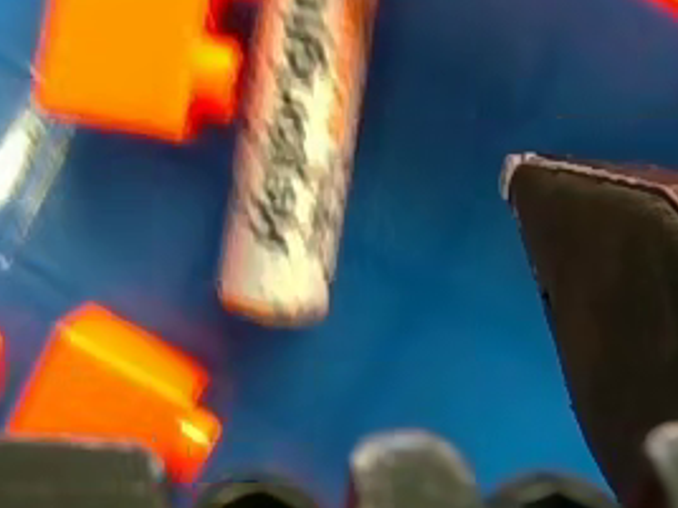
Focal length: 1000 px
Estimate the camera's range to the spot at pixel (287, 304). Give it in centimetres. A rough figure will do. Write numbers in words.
twelve centimetres
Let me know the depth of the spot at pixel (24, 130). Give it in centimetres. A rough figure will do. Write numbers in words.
thirteen centimetres
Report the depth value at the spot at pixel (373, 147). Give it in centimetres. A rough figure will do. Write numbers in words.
thirteen centimetres
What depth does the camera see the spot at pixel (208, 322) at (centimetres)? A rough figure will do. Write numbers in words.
thirteen centimetres
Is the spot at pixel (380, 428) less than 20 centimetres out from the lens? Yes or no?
yes
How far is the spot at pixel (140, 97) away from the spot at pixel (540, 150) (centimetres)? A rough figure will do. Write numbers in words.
five centimetres
